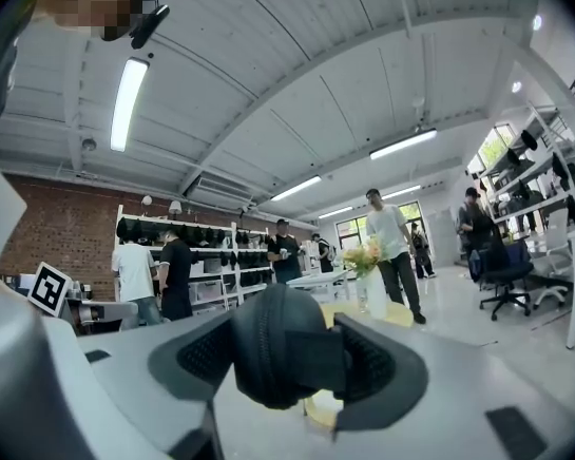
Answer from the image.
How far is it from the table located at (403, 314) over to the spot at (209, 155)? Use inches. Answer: 112.6
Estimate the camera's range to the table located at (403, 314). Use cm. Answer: 48.8
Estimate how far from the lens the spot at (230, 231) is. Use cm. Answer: 322.8
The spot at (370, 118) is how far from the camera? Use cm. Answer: 210.6
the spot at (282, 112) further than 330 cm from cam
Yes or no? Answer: no
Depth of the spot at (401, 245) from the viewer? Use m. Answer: 1.758
